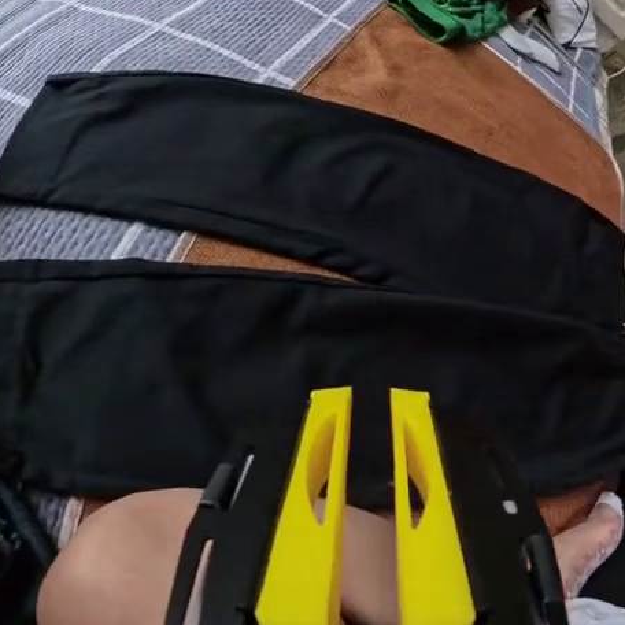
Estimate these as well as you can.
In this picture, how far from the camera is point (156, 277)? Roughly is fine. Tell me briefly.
About 40 cm.

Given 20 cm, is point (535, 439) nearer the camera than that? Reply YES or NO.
NO

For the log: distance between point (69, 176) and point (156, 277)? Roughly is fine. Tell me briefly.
roughly 18 cm

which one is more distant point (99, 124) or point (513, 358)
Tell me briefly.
Looks like point (513, 358).

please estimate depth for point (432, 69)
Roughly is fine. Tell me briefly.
About 69 cm from the camera.

